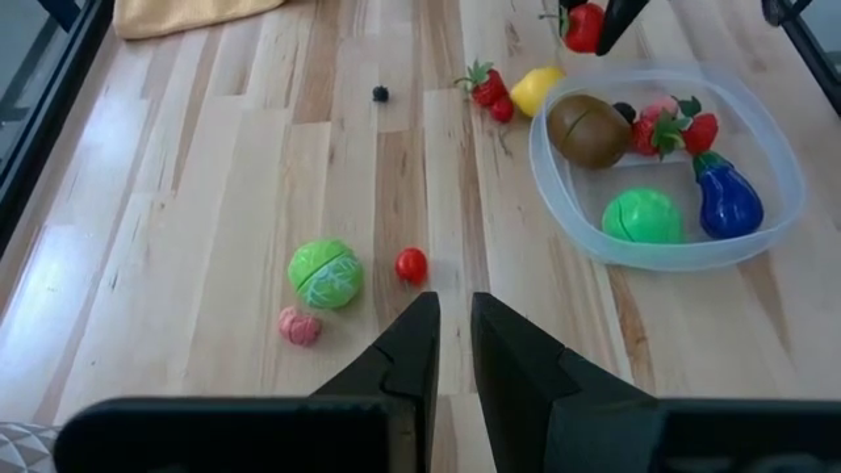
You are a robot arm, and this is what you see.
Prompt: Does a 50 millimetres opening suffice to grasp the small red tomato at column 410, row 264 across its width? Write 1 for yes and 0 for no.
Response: 1

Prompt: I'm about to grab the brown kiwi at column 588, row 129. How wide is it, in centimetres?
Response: 7.0 centimetres.

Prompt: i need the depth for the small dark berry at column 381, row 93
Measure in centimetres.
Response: 39.7 centimetres.

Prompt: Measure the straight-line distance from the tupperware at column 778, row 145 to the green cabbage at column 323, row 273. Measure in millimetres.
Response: 383 millimetres.

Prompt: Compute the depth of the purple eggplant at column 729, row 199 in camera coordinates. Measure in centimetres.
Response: 30.1 centimetres.

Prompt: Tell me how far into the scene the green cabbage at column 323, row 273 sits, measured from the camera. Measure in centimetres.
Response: 29.1 centimetres.

